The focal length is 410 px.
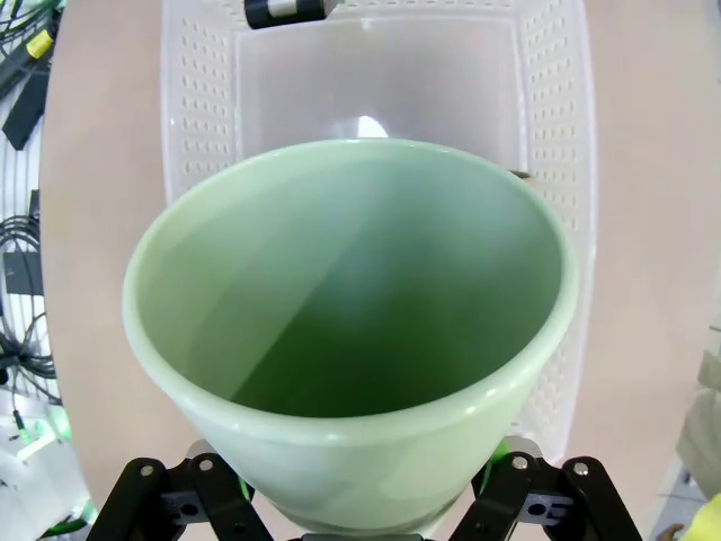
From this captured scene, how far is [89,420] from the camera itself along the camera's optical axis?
308mm

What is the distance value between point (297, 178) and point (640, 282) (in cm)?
27.6

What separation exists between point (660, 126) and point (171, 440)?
0.470 m

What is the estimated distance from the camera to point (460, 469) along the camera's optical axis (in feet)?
0.226

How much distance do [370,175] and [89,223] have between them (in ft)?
0.903

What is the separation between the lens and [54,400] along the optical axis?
0.468 m

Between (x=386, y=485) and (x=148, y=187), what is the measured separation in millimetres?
280

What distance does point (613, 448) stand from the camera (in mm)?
287

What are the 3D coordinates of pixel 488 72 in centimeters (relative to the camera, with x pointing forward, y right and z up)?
(23.9, 8.4, 14.1)

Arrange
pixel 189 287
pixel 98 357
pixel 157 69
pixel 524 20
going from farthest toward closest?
pixel 98 357
pixel 157 69
pixel 524 20
pixel 189 287

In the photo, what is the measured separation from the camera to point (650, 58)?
0.226 m

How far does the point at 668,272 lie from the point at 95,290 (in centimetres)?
45.8

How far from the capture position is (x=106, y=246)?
0.276 metres

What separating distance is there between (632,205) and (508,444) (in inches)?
9.42

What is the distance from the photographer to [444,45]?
237 mm

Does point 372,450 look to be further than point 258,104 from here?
No

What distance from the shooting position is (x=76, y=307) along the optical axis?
287 mm

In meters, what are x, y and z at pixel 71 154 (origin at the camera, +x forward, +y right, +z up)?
(0.264, -0.239, 0.106)

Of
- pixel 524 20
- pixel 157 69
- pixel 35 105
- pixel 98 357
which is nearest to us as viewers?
pixel 524 20

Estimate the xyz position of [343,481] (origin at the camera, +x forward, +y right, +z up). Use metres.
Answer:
(0.059, -0.003, -0.031)

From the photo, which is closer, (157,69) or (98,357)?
(157,69)

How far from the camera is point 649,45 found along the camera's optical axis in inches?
8.82
